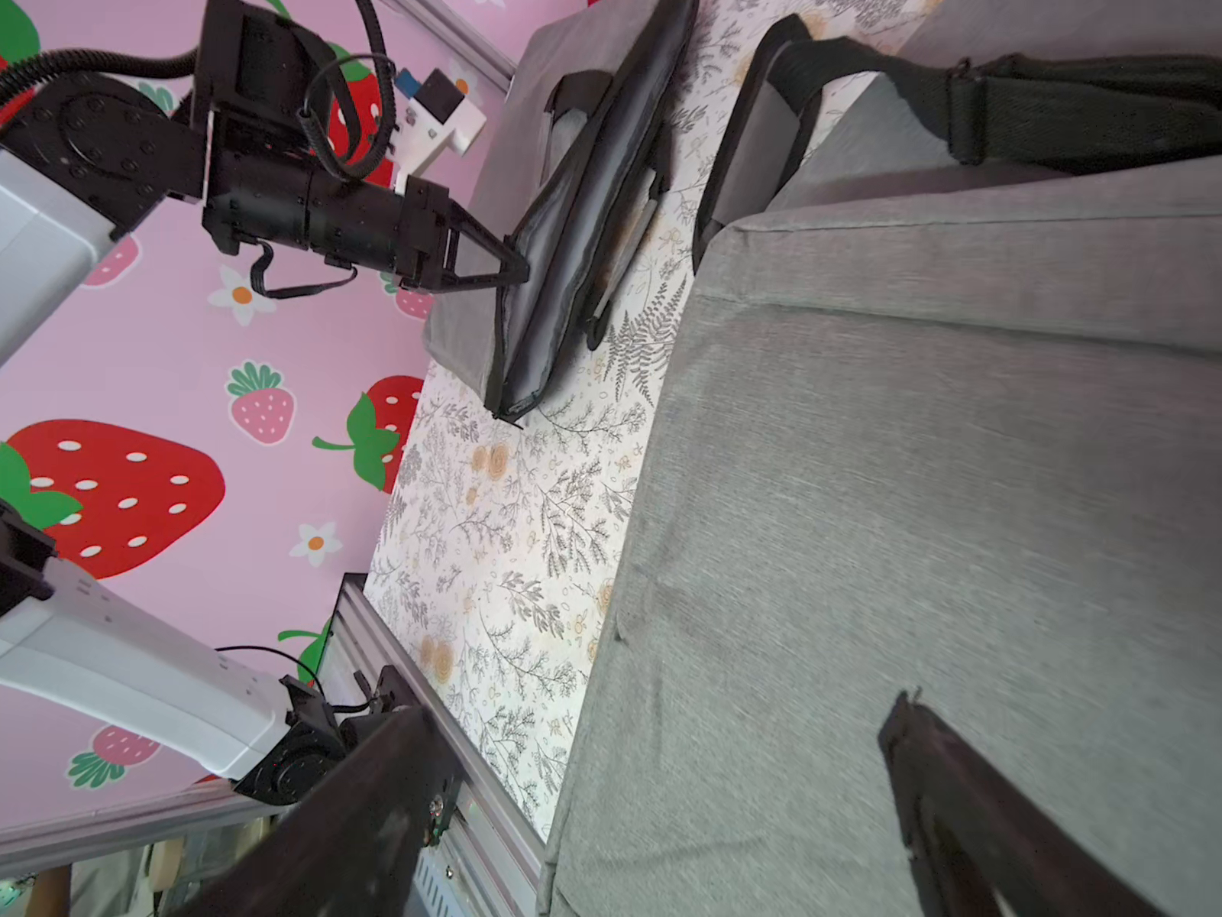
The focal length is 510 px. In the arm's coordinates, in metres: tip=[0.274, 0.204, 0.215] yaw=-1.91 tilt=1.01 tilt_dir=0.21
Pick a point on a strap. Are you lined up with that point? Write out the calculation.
Strap: pixel (1103, 112)
Where the gripper would land, going straight down: (881, 699)
Gap right in the picture ≈ 0.103 m
Gap up in the picture ≈ 0.189 m
Picture right, in the arm's axes = (cos(yaw), sin(yaw)) = (cos(-1.91), sin(-1.91)) = (-0.333, -0.943)
Picture up, in the arm's axes = (-sin(yaw), cos(yaw)) = (0.943, -0.333)
Move = gap right × picture right + gap up × picture up = 0.103 × (-0.333, -0.943) + 0.189 × (0.943, -0.333) = (0.144, -0.160) m
Target = tip + move = (0.274, 0.204) + (0.144, -0.160) = (0.418, 0.044) m
Distance to move = √(0.144² + (-0.160)²) = 0.215 m
Lined up (within 0.02 m)? 0.215 ≥ 0.02, so no
